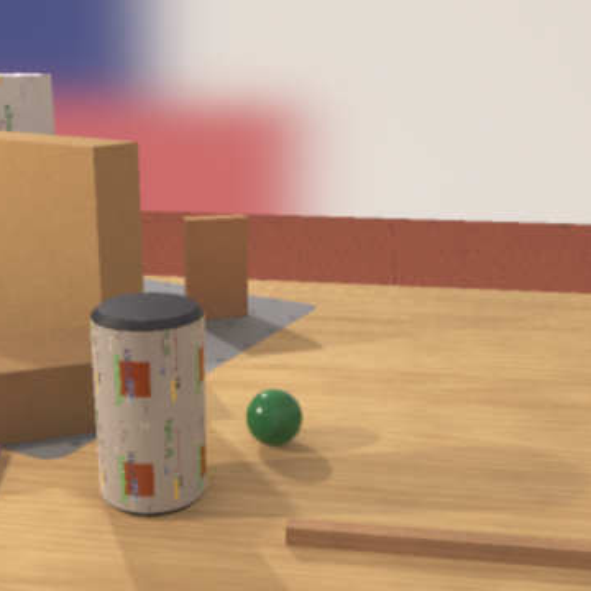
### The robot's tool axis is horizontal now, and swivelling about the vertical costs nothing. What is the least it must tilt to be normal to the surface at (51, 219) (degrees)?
Approximately 0 deg

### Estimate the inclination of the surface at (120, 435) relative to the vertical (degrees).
Approximately 0 deg

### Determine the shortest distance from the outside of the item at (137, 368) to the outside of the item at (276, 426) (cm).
Approximately 5.0 cm

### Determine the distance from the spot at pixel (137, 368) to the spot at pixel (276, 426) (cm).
Approximately 13.6 cm

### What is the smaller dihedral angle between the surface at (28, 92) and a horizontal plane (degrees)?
Approximately 90 deg

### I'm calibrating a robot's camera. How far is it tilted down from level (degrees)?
Approximately 16 deg

